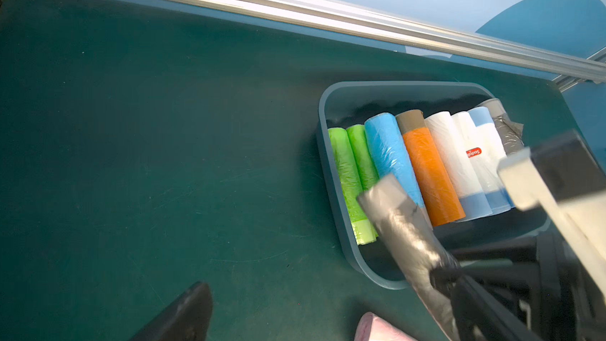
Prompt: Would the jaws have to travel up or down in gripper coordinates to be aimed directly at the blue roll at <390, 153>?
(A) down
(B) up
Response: A

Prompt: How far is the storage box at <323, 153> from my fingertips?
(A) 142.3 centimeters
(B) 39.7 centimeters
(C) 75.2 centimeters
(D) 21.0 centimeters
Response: D

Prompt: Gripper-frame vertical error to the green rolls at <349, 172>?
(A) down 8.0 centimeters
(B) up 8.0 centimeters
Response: A

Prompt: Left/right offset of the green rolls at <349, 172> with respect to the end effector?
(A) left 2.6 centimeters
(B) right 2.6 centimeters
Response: B

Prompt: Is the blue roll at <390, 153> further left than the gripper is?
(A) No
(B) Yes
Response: A

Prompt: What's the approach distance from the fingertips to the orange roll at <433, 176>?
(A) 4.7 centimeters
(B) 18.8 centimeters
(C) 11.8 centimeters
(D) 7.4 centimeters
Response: B

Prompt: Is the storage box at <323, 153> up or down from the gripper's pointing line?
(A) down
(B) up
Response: A

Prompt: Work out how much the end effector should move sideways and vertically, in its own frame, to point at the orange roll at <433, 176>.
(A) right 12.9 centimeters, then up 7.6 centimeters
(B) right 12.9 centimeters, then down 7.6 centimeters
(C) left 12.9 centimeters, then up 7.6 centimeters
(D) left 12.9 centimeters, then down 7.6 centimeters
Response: B

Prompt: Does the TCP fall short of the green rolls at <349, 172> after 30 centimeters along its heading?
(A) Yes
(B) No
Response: B

